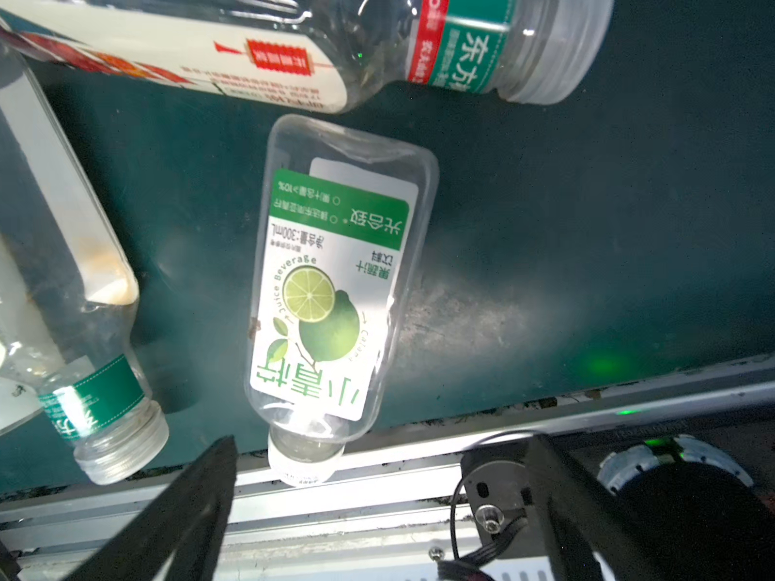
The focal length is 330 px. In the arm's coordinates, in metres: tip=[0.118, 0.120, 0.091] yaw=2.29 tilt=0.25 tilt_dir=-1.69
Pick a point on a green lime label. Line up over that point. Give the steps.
Green lime label: at (85, 406)
Where the gripper would land: (389, 367)
Gap right in the image ≈ -0.151 m
Gap up in the image ≈ -0.031 m
Image right, in the arm's axes = (cos(yaw), sin(yaw)) = (cos(2.29), sin(2.29)) = (-0.659, 0.752)
Image up, in the arm's axes = (-sin(yaw), cos(yaw)) = (-0.752, -0.659)
Move = gap right × image right + gap up × image up = -0.151 × (-0.659, 0.752) + (-0.031) × (-0.752, -0.659) = (0.123, -0.093) m
Target = tip + move = (0.118, 0.120) + (0.123, -0.093) = (0.241, 0.027) m
Distance to move = √(0.123² + (-0.093)²) = 0.154 m
Already lined up (within 0.02 m)? 0.154 ≥ 0.02, so no
